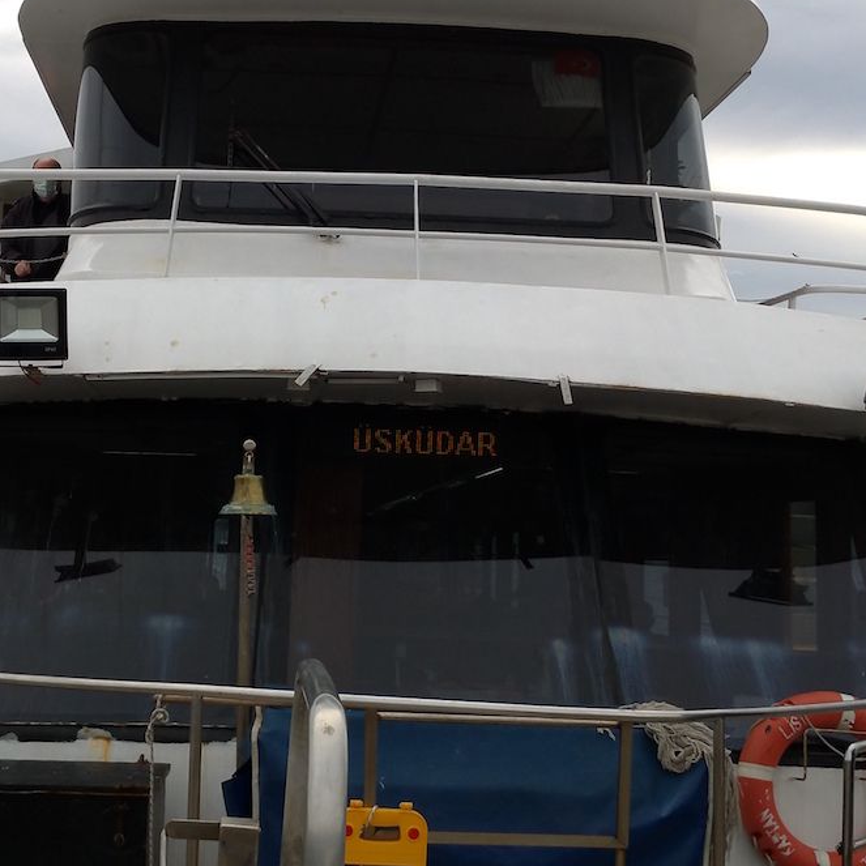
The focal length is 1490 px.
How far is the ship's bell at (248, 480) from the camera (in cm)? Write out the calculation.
Opposite edges: (249, 439), (248, 516)
Physical size: about 29.7 cm
Size in pixels = sqrt((249 - 248)^2 + (516 - 439)^2) = 77 px
Depth = focal length * physical size / size in pixels = 1490 * 29.7 / 77 = 574.7 cm
